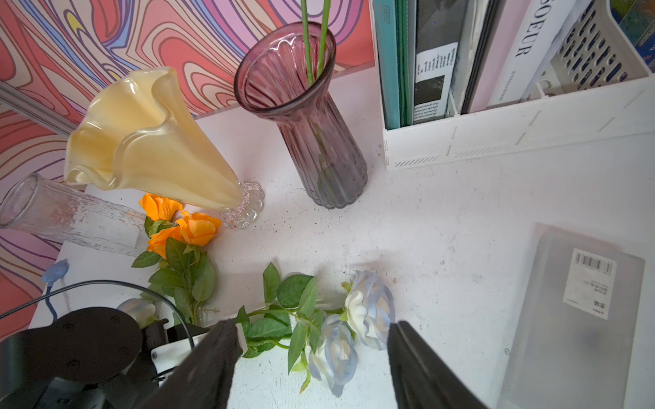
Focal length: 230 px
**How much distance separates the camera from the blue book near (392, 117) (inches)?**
10.9 inches

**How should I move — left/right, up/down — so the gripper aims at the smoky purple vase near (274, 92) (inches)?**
left by 1.9 inches / up by 3.1 inches

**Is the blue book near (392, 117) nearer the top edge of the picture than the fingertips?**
yes

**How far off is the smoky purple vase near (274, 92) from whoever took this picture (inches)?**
9.6 inches

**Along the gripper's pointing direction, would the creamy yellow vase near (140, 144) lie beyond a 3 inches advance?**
yes

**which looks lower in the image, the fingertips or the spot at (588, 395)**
the spot at (588, 395)

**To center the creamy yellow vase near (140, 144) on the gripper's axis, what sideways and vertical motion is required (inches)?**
left by 6.7 inches / up by 1.5 inches

